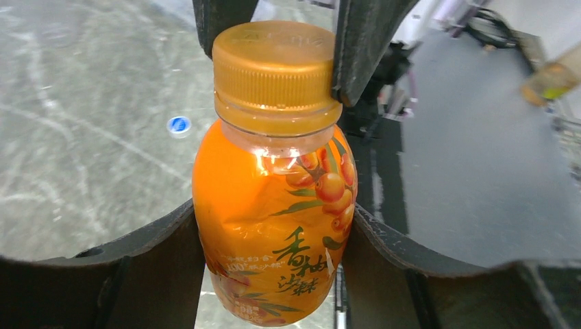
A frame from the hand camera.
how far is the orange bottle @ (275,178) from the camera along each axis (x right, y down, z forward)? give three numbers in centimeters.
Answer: (-0.4, 0.4, 8.8)
